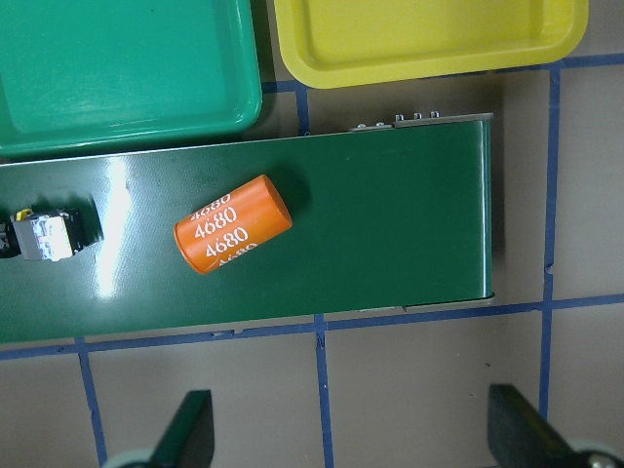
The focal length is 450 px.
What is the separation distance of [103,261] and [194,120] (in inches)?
5.72

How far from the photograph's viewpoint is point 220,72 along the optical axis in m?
0.41

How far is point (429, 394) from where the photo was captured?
1.601 feet

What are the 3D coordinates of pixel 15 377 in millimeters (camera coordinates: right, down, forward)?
(-310, 149, 467)

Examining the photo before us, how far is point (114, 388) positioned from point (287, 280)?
24.2 centimetres

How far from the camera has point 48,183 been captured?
35.8 centimetres

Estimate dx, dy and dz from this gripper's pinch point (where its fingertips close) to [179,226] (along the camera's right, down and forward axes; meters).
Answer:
(-0.114, -0.063, 0.184)

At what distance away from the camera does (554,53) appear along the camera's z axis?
38.7 centimetres

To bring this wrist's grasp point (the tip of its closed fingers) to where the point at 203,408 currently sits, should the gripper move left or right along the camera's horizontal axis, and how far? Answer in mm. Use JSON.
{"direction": "left", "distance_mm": 44}

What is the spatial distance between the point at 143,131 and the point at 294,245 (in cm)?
16.9

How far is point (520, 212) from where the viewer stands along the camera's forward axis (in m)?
0.45

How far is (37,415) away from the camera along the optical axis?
1.571 ft

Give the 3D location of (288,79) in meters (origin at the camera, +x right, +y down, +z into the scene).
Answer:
(-0.024, -0.141, 0.412)

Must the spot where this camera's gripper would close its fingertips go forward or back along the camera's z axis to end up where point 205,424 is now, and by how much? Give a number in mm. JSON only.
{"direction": "back", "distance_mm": 24}

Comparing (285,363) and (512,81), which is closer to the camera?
(512,81)

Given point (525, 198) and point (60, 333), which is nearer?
point (60, 333)

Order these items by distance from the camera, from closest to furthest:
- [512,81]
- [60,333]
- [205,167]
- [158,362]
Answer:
[205,167], [60,333], [512,81], [158,362]

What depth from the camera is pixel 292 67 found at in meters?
0.38

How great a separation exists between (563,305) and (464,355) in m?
0.11

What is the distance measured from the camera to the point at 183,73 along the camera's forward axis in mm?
407

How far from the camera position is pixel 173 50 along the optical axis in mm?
402

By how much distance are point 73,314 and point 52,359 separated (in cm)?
12.2

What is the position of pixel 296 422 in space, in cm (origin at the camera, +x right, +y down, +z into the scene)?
(-1.9, 20.4, 49.0)

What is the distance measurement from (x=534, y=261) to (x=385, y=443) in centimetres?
25.2

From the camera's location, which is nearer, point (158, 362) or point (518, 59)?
point (518, 59)

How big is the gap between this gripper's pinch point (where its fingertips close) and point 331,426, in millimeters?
366

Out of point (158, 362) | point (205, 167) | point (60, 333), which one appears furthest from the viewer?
point (158, 362)
